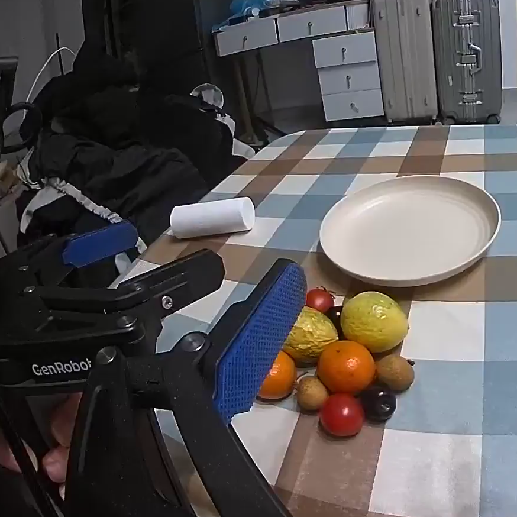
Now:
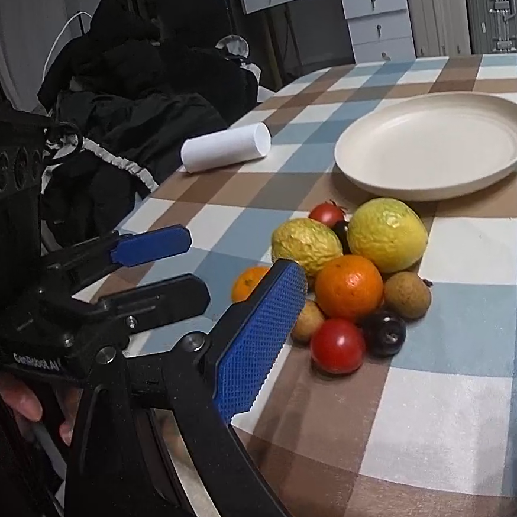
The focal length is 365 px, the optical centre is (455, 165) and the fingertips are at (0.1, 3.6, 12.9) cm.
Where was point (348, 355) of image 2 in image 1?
[352, 422]
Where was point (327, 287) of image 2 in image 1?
[329, 369]
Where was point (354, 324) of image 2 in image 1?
[353, 396]
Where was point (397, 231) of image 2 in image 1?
[384, 322]
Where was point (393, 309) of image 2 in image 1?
[384, 384]
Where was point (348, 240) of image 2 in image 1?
[342, 326]
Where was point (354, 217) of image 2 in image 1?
[346, 308]
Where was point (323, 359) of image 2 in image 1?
[330, 426]
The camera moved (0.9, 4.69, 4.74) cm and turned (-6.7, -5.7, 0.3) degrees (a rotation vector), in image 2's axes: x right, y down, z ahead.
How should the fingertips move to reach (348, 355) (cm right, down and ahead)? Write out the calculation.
In image 1: (352, 422)
Lens distortion: too large to triangulate
Estimated depth ≈ 17.1 cm
Right of the camera ≈ -5.8 cm
Down from the camera ≈ 10.3 cm
From the fingertips = (right, down, depth) − fingertips = (-5.8, 10.3, 17.1) − (0.1, 3.6, 12.9) = (-5.9, 6.7, 4.2) cm
Between the fingers? no
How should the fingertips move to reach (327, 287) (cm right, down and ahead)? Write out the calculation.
In image 1: (329, 369)
Lens distortion: too large to triangulate
Estimated depth ≈ 19.5 cm
Right of the camera ≈ -7.5 cm
Down from the camera ≈ 7.1 cm
From the fingertips = (right, down, depth) − fingertips = (-7.5, 7.1, 19.5) − (0.1, 3.6, 12.9) = (-7.6, 3.5, 6.6) cm
Between the fingers? no
